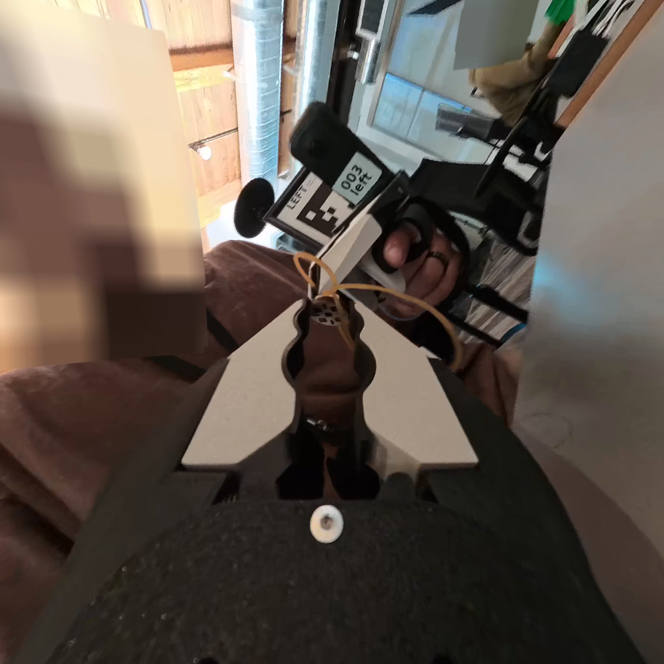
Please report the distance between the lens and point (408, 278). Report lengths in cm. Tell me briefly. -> Relative to the camera, point (408, 278) sits at a depth of 23.1 cm.
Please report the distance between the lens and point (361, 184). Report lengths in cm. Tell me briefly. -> Relative to the camera, point (361, 184) sits at a depth of 25.7 cm.
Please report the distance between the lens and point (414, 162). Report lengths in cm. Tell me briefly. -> Relative to the camera, point (414, 162) sits at a depth of 485.0 cm.
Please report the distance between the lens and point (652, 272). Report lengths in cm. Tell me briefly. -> Relative to the camera, point (652, 272) sits at a depth of 13.6 cm.
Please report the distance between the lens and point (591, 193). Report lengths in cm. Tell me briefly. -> Relative to the camera, point (591, 193) sits at a depth of 25.5 cm.
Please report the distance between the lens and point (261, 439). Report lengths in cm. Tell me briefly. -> Relative to the camera, point (261, 439) sits at a depth of 6.8 cm.
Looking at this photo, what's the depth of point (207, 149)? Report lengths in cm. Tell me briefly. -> Point (207, 149) has a depth from the camera of 286.9 cm.
